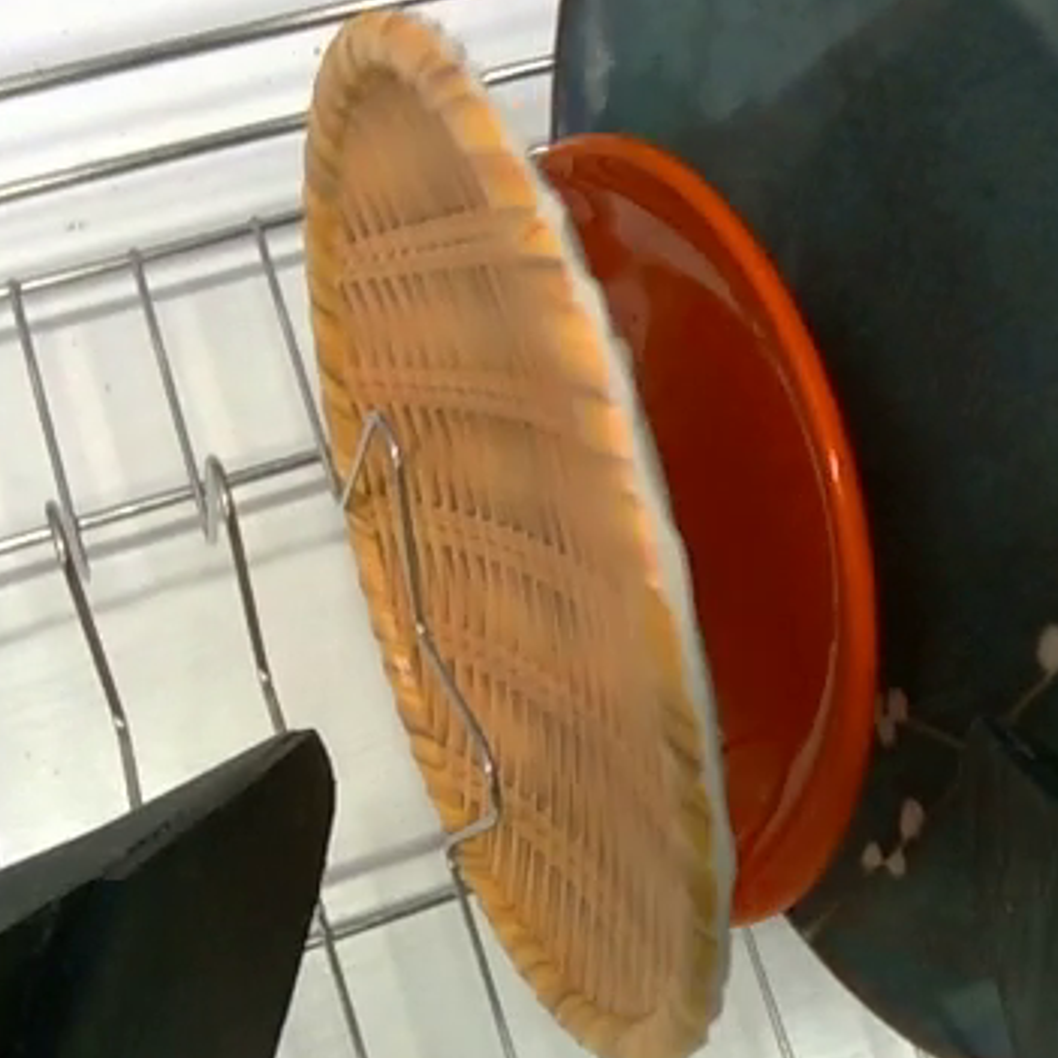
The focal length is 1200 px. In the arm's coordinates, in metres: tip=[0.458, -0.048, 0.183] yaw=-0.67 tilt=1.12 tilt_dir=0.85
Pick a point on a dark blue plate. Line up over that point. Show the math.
Dark blue plate: pixel (987, 94)
Where the gripper would land: (606, 824)
Gap right in the picture ~ 0.042 m
Gap up in the picture ~ 0.079 m
Picture right, in the arm's axes = (cos(yaw), sin(yaw)) = (cos(-0.67), sin(-0.67)) = (0.784, -0.621)
Picture up, in the arm's axes = (-sin(yaw), cos(yaw)) = (0.621, 0.784)
Move = gap right * picture right + gap up * picture up = 0.042 * (0.784, -0.621) + 0.079 * (0.621, 0.784) = (0.082, 0.036) m
Target = tip + move = (0.458, -0.048) + (0.082, 0.036) = (0.540, -0.012) m
Length of the move = sqrt(0.082**2 + 0.036**2) = 0.090 m
Lined up before moving (within 0.02 m)? 0.090 >= 0.02, so no
